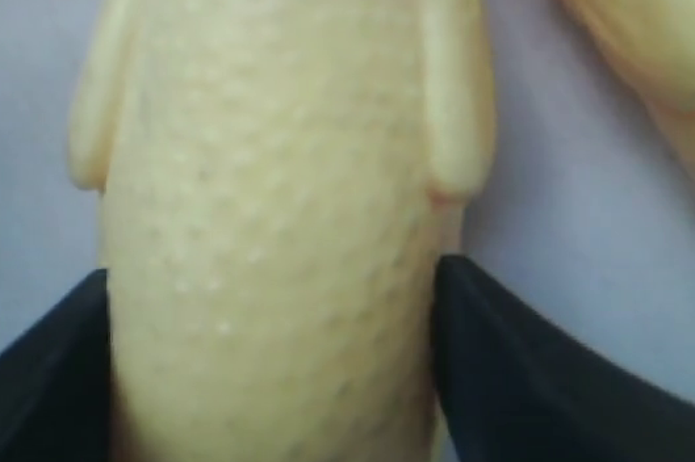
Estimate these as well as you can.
Which vertical way does the arm shift, in its camera's picture, to aim straight at the rubber chicken @ (281, 121)?
A: down
B: up
=> B: up
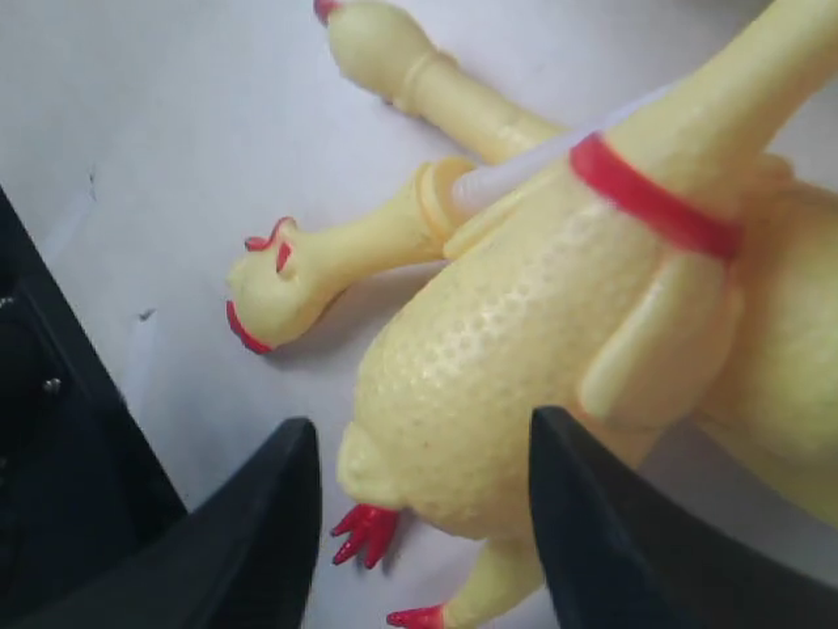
Which vertical way does the arm shift, in its camera's picture, to aim straight at the rubber chicken @ (592, 291)?
A: down
B: up
=> B: up
